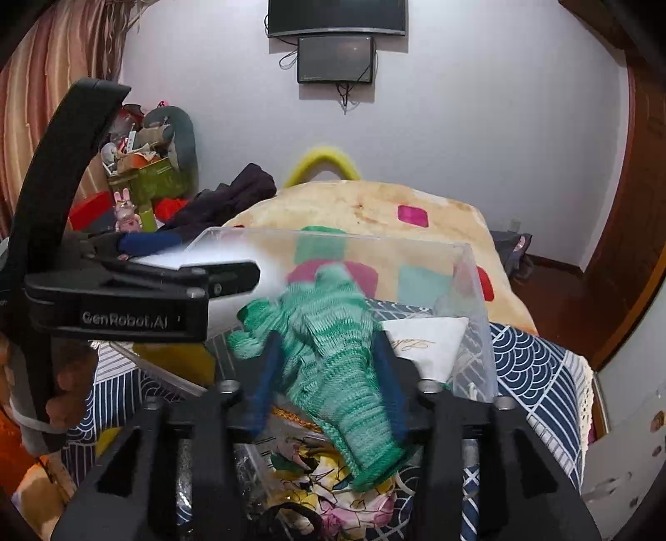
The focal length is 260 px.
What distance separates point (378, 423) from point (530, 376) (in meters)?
0.176

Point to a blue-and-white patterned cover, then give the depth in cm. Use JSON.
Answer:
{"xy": [528, 353], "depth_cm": 17.4}

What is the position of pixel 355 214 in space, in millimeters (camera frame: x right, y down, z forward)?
(72, -150, 612)

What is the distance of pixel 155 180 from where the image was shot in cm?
122.7

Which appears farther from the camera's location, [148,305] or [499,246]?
[499,246]

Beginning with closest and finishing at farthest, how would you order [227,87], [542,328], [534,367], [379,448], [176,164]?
1. [379,448]
2. [534,367]
3. [542,328]
4. [227,87]
5. [176,164]

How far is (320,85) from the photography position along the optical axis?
3.662 ft

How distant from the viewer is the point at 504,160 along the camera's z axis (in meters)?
1.127

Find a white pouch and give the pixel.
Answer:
(425, 341)

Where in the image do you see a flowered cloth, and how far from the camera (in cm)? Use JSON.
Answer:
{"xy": [333, 490], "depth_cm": 10.3}

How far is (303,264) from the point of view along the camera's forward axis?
241 mm

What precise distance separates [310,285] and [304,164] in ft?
4.690

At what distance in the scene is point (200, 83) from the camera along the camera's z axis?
3.761 ft

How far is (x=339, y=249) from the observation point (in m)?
0.223

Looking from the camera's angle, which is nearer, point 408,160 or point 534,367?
point 534,367

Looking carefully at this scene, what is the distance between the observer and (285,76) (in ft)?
3.617

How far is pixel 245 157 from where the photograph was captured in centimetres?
144.8

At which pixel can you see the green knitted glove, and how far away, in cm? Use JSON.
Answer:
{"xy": [333, 333], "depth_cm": 11.2}

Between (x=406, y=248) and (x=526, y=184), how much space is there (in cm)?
161.6

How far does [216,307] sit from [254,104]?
1527mm

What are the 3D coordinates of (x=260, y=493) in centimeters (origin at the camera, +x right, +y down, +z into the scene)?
(-3.9, 12.9, 10.9)
